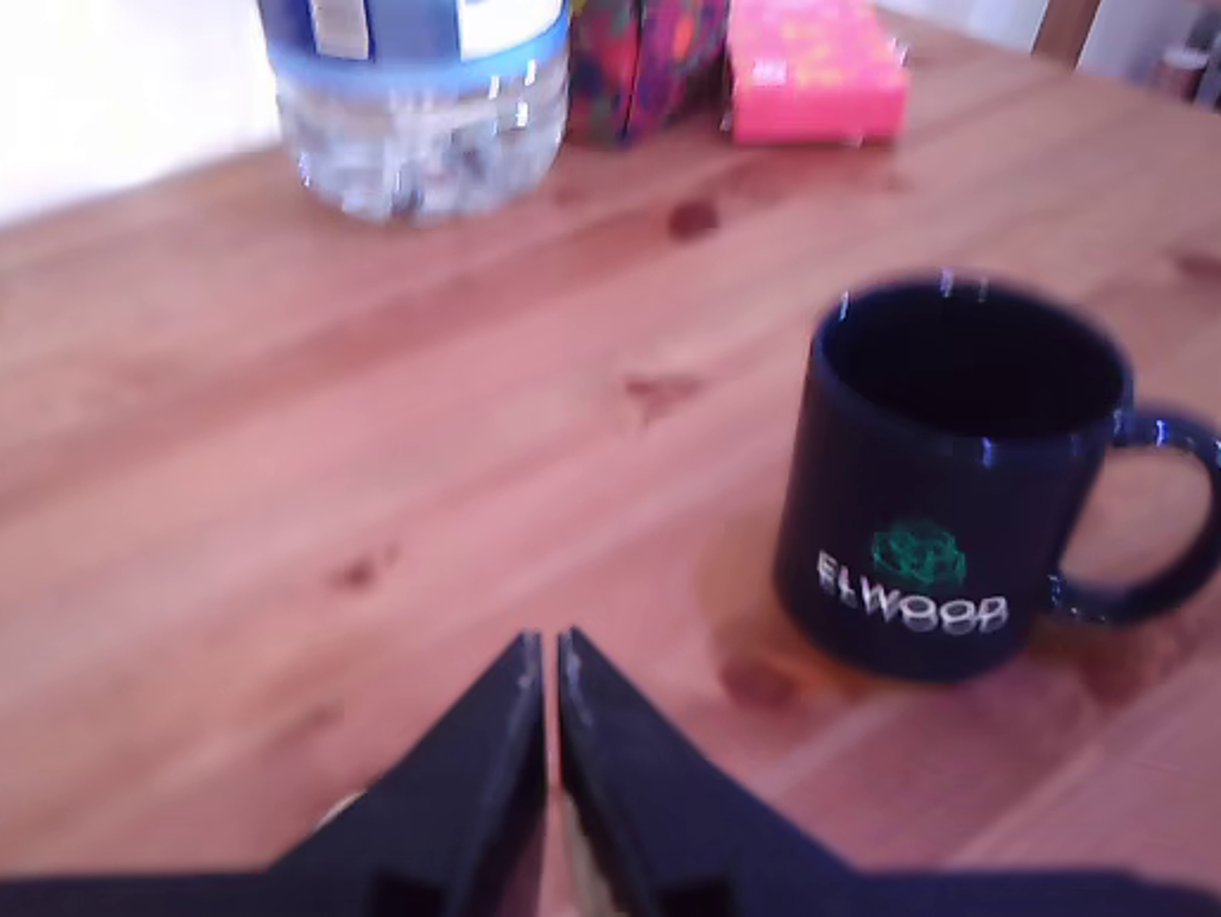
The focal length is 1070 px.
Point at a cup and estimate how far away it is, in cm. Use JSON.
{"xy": [949, 476], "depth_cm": 27.2}
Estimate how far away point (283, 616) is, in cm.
35.6
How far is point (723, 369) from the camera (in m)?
0.448
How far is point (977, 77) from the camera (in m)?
0.658
